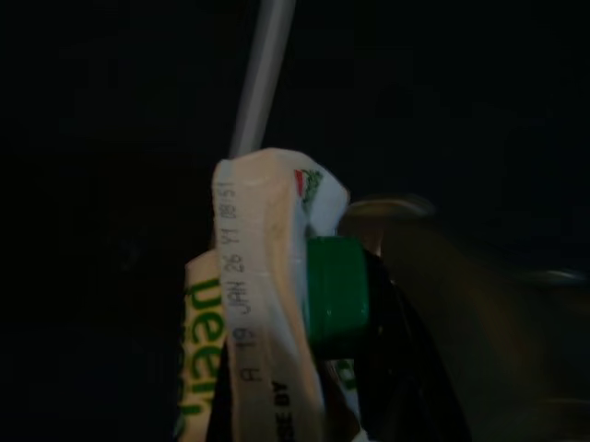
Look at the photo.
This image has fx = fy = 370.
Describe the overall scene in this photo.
The photo is very dark and somewhat blurry, with a pale, printed package lit up near the lower middle. A pale, thin rod-like shape slants up from it to the top of the frame, and dim, indistinct shapes can be made out on the right.

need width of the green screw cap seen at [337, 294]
Just about 1.3 centimeters.

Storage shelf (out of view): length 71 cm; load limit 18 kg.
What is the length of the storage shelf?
The storage shelf is 71 cm long.

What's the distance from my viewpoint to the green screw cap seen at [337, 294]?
The camera is 7.7 centimeters from the green screw cap seen at [337, 294].

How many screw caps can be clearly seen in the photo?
Just one

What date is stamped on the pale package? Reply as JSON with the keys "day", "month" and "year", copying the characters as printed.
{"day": "19", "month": "JAN", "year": "26"}

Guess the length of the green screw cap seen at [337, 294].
Estimated 2.6 centimeters.

